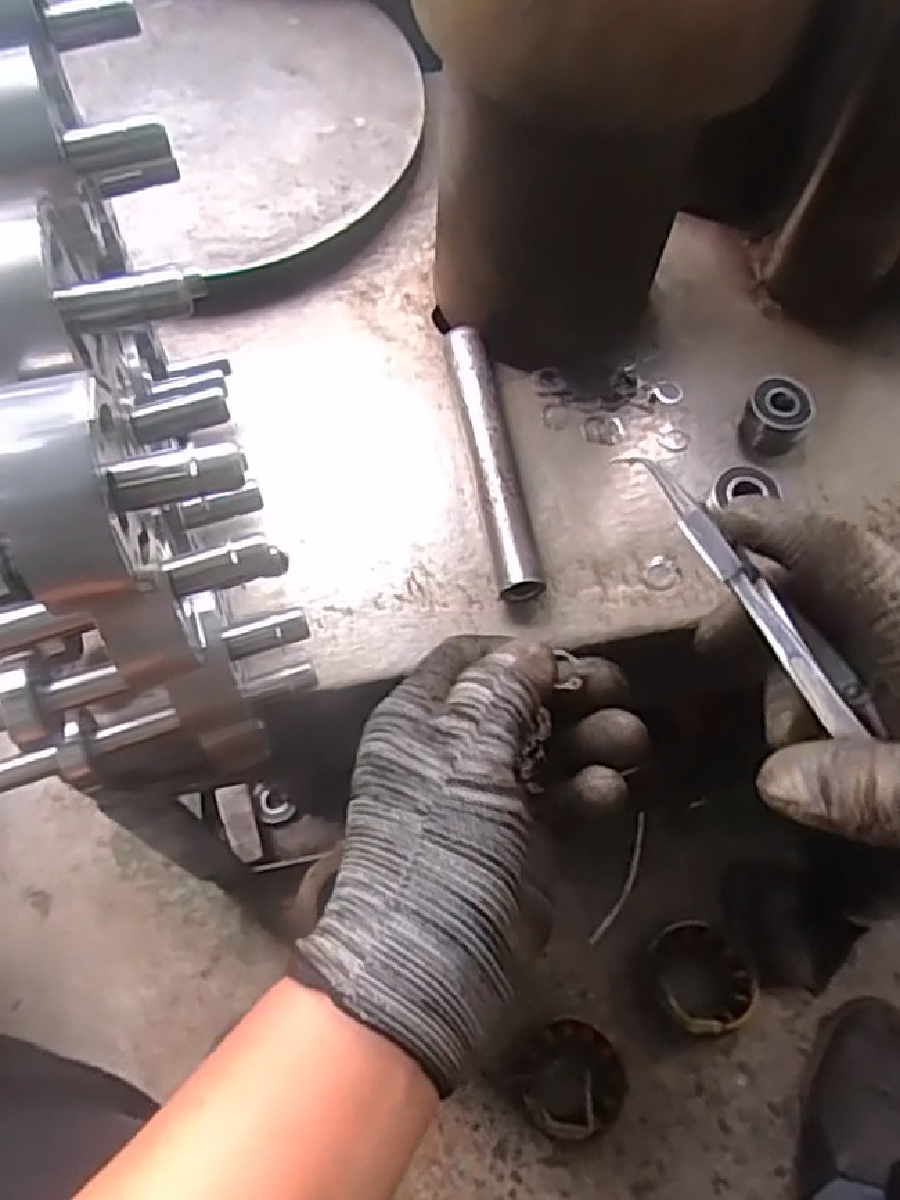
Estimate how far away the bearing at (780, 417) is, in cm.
43.9
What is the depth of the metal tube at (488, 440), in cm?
42.0
